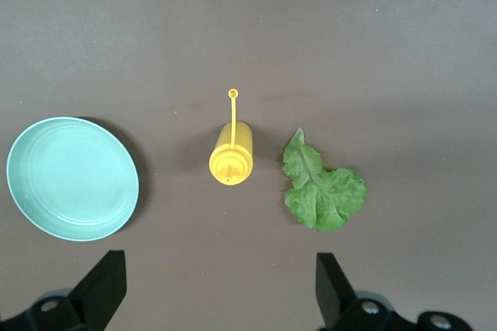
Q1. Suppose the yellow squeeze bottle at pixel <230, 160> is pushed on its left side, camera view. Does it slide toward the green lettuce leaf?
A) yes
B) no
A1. A

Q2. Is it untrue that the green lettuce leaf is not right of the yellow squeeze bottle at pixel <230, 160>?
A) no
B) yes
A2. B

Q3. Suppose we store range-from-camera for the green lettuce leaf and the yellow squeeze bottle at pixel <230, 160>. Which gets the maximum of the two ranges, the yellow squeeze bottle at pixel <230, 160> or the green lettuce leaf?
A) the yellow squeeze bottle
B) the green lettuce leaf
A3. B

